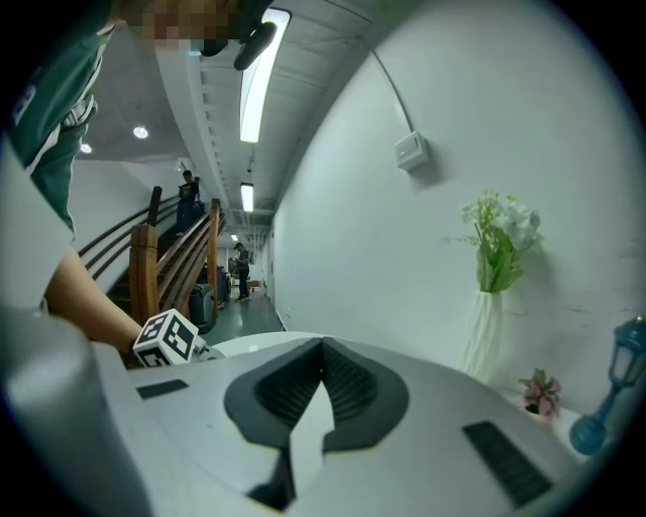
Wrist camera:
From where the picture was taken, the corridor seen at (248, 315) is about 288.4 cm away.
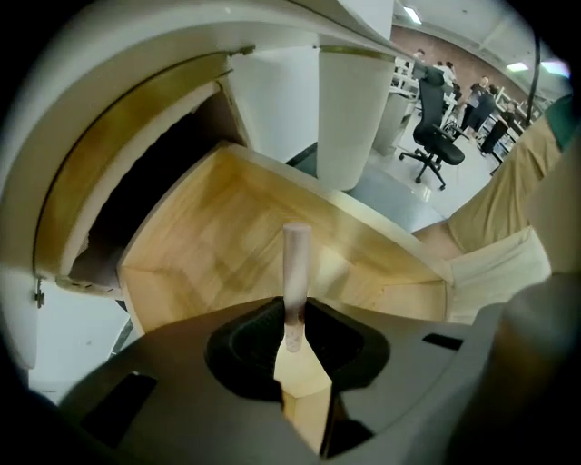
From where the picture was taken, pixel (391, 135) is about 101.3 cm away.
